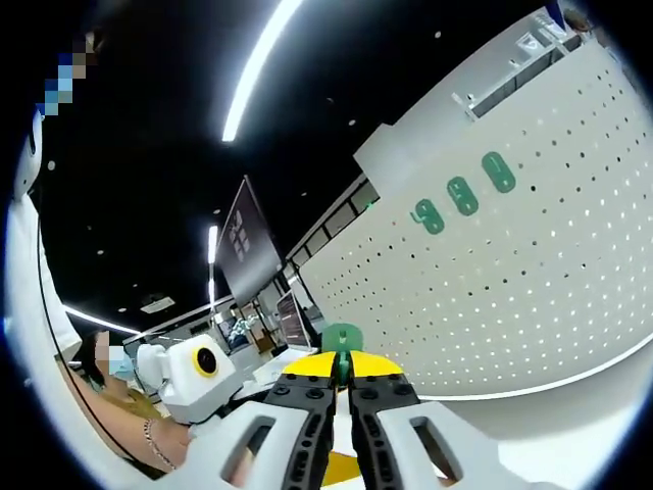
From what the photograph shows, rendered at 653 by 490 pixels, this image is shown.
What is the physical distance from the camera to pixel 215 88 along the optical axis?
3.859 ft

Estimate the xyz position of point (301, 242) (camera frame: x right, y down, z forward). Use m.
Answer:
(-0.930, -0.216, 5.385)

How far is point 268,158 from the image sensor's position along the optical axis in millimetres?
2415

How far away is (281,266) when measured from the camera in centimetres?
64.2

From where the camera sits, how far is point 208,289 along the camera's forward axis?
4873 millimetres

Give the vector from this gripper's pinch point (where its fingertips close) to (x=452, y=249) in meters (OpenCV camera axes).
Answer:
(0.127, -0.057, 0.109)

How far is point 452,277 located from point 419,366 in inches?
7.50

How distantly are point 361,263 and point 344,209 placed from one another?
159.27 inches

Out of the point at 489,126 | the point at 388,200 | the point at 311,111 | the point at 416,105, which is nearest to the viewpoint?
the point at 489,126

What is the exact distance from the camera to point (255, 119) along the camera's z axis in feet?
5.86

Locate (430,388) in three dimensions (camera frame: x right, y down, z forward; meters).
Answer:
(0.172, 0.258, 0.320)

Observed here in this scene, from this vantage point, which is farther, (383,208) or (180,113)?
(180,113)

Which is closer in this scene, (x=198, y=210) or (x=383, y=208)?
(x=383, y=208)

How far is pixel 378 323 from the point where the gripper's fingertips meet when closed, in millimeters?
260

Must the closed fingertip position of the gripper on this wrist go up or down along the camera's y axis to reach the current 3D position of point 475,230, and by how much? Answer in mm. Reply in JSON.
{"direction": "up", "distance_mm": 79}

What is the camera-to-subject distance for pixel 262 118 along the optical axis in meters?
1.82

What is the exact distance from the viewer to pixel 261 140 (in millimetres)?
2089

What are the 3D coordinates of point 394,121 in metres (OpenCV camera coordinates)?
(0.803, -1.858, 2.638)

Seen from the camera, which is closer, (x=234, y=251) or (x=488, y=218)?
(x=488, y=218)

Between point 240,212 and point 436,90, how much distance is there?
2811 millimetres

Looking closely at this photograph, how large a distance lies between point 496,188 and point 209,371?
0.32 m

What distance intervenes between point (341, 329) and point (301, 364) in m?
0.04

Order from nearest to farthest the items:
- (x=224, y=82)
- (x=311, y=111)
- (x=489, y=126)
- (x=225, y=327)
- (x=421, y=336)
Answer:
(x=489, y=126) < (x=421, y=336) < (x=224, y=82) < (x=311, y=111) < (x=225, y=327)

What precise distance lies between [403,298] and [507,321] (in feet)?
0.53

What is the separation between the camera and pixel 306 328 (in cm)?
86.7

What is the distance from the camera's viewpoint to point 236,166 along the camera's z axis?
2.21 meters

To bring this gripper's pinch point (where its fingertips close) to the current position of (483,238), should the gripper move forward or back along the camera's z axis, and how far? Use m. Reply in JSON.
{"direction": "forward", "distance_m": 0.076}
